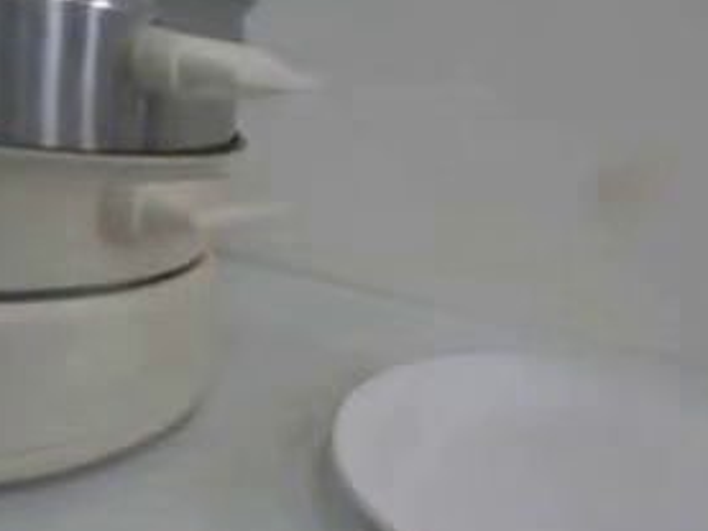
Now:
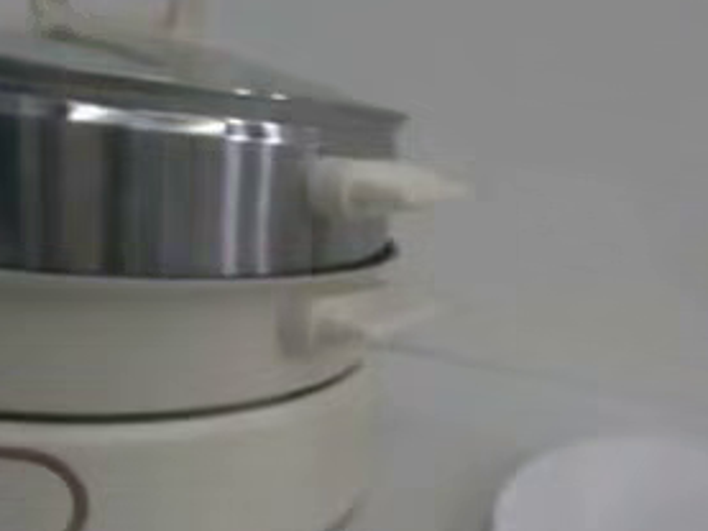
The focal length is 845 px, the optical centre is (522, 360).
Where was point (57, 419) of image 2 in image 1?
out of view
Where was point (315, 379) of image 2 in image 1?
[151, 270]
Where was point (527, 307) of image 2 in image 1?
[395, 231]
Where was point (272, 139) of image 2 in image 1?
[100, 2]
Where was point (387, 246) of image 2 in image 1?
[235, 136]
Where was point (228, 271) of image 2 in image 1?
[47, 143]
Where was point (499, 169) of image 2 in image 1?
[373, 85]
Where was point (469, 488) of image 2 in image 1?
[317, 404]
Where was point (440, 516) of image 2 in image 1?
[284, 430]
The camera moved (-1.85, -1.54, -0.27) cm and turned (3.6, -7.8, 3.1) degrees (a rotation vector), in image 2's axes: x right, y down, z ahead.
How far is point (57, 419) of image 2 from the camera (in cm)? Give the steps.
Same point in image 1: out of view, so can't triangulate
Depth by eye ≈ 33.1 cm
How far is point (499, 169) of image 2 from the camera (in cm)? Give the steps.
Same point in image 1: (373, 85)
Lens distortion: small
Corrected for the turn = (373, 85) rotated by (-3.6, 7.8, -3.1) degrees = (478, 151)
Shift in x = 478 - 499 = -21 px
Pixels from centre = 478 - 522 = -44 px
Depth = (focal length × move right - pixels from centre × move ahead) / shift = (845 × (-1.85) - (-44) × (-0.27)) / (-21) = (-1563.25 - 11.88) / (-21) = -1575.13 / (-21) = 75.0 cm
